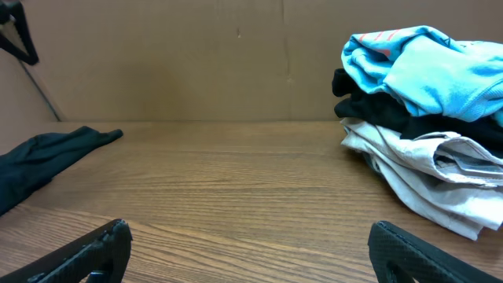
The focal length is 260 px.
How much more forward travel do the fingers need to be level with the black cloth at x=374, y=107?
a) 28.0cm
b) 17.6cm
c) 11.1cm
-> a
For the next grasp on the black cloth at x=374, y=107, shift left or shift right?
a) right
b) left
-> a
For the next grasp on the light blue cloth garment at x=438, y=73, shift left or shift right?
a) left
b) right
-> b
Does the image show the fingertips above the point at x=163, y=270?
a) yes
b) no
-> a
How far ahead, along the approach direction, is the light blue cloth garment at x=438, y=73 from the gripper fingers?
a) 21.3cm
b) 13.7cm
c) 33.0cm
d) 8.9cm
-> a
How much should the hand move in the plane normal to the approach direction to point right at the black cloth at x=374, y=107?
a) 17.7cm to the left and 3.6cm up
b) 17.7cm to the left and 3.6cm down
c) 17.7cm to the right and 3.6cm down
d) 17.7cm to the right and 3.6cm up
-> c
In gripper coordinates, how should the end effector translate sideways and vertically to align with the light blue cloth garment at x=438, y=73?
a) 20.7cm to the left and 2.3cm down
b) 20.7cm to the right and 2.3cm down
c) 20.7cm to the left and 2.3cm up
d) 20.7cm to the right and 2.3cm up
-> d
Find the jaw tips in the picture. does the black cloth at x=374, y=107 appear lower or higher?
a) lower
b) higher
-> b
